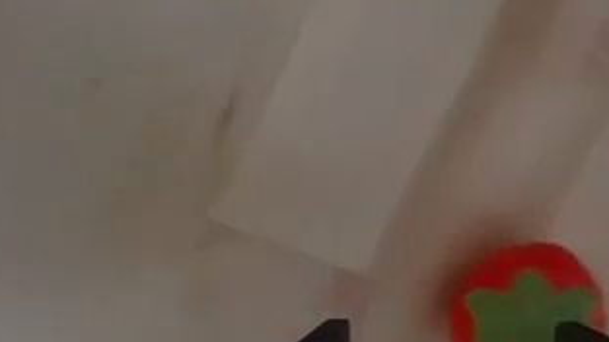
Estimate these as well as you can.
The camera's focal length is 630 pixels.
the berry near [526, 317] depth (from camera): 0.14 m
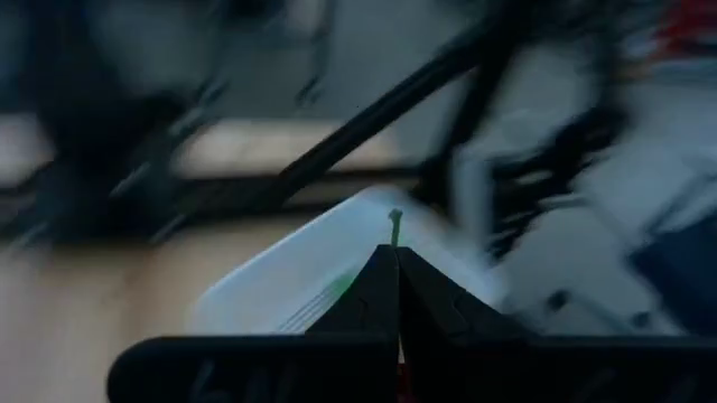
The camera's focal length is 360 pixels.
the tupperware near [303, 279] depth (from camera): 0.33 m
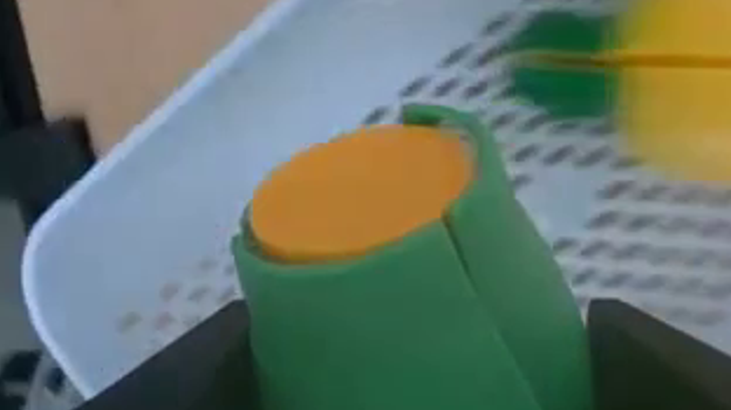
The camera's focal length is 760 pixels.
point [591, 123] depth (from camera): 0.20 m
